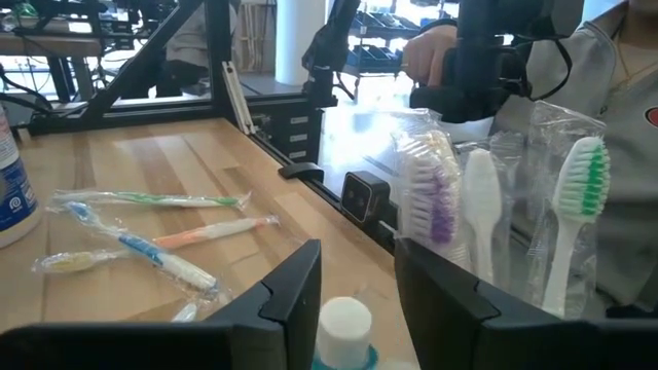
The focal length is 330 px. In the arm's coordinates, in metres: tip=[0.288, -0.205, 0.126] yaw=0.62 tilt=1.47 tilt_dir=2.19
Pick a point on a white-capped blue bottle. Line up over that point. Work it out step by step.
White-capped blue bottle: pixel (344, 331)
Where the gripper would land: (345, 355)
Offset right in the picture ≈ 0.000 m
Offset up in the picture ≈ 0.007 m
Picture right, in the arm's axes = (cos(yaw), sin(yaw)) = (cos(0.62), sin(0.62)) = (0.814, 0.581)
Picture up, in the arm's axes = (-sin(yaw), cos(yaw)) = (-0.581, 0.814)
Move = offset right × picture right + offset up × picture up = 0.000 × (0.814, 0.581) + 0.007 × (-0.581, 0.814) = (-0.004, 0.006) m
Goal = tip + move = (0.288, -0.205) + (-0.004, 0.006) = (0.284, -0.199) m
Distance to move = √((-0.004)² + 0.006²) = 0.007 m
Lined up before moving (within 0.02 m)? 0.007 < 0.02, so yes
